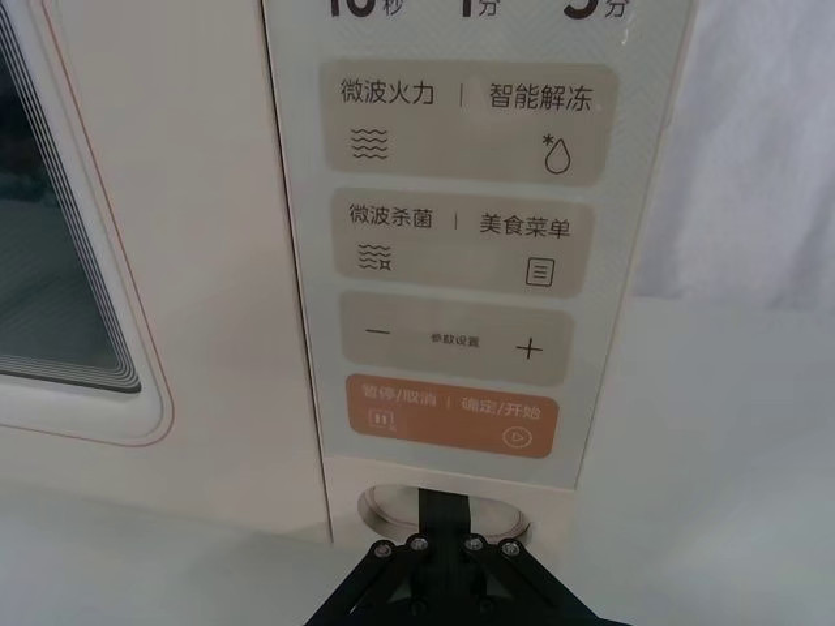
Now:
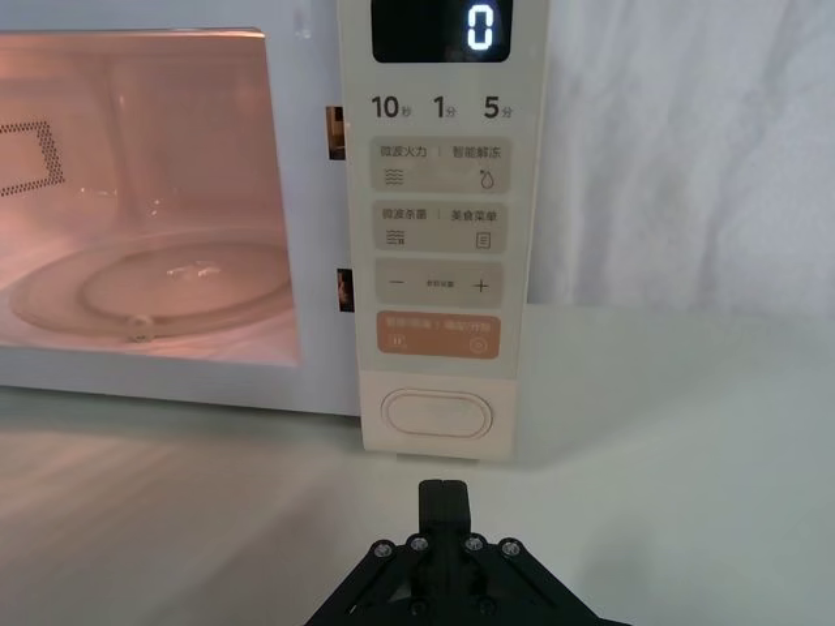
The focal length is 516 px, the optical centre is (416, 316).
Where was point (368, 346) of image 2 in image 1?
[334, 422]
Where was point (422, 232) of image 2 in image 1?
[424, 252]
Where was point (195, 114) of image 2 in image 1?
hidden
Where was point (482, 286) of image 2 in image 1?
[530, 349]
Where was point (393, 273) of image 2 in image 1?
[372, 317]
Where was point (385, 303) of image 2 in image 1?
[359, 362]
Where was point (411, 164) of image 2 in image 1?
[403, 121]
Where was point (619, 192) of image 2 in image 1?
[707, 145]
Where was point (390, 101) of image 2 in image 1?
out of view
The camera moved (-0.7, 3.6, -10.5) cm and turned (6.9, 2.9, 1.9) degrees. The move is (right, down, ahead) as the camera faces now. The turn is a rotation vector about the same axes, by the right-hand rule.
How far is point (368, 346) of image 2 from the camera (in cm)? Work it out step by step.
Match in image 1: (334, 422)
Lens distortion: small
With the camera's turn undone = (334, 422) rotated by (-6.9, -2.9, -1.9) degrees = (309, 493)
Disparity in y = 493 - 346 = 147 px
Pixels from centre = 493 - 316 = 177 px
Depth = (focal length * move down - pixels from centre * move ahead) / disparity = (516 * 3.6 - 177 * (-10.5)) / 147 = (1857.6 - (-1858.5)) / 147 = 3716.1 / 147 = 25.3 cm
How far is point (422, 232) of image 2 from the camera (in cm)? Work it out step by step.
Match in image 1: (424, 252)
Lens distortion: small
With the camera's turn undone = (424, 252) rotated by (-6.9, -2.9, -1.9) degrees = (397, 315)
Disparity in y = 315 - 232 = 83 px
Pixels from centre = 315 - 316 = -1 px
Depth = (focal length * move down - pixels from centre * move ahead) / disparity = (516 * 3.6 - (-1) * (-10.5)) / 83 = (1857.6 - 10.5) / 83 = 1847.1 / 83 = 22.3 cm
